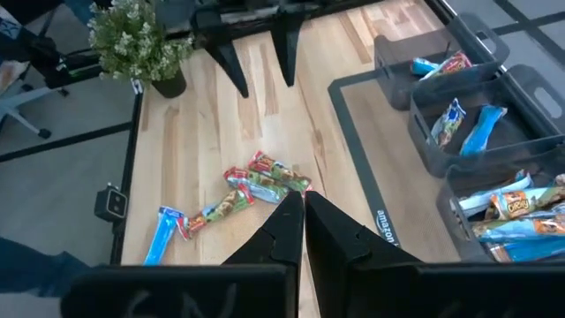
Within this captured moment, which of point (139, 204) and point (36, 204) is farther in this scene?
point (36, 204)

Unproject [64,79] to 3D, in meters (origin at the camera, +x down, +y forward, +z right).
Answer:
(-0.209, 0.767, -0.584)

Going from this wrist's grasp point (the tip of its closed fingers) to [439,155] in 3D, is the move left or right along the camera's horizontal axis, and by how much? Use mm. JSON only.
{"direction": "right", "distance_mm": 219}

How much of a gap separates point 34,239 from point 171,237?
5.158 feet

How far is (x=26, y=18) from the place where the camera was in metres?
2.674

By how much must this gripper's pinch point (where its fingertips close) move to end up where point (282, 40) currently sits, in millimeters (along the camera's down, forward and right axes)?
(-144, 200, -8)

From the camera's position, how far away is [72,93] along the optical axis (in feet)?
7.060

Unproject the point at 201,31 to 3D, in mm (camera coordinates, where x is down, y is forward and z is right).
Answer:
(-116, 265, -73)

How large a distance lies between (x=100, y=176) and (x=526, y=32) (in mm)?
2656

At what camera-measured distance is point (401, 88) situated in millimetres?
499

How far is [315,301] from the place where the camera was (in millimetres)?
401

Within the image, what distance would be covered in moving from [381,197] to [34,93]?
2559 mm

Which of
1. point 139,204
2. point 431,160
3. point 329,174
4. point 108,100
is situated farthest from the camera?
point 108,100

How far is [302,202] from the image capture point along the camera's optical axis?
94 millimetres

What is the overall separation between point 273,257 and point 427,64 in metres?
0.604

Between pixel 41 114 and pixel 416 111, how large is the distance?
2.563m

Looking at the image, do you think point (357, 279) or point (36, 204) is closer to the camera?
point (357, 279)

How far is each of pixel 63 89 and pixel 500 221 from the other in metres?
2.745

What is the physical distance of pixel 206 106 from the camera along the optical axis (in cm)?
64.0

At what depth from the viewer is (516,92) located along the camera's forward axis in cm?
47.7

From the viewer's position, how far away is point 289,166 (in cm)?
52.3

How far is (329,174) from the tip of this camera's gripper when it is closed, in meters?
0.398

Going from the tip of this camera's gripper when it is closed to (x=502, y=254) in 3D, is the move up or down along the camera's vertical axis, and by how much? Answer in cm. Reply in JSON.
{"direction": "down", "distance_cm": 11.0}

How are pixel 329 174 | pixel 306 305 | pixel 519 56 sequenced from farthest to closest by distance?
pixel 519 56
pixel 329 174
pixel 306 305

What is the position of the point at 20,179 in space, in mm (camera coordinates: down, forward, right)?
(145, 1779, -1626)

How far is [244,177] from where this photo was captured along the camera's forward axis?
506 mm

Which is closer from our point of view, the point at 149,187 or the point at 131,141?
the point at 149,187
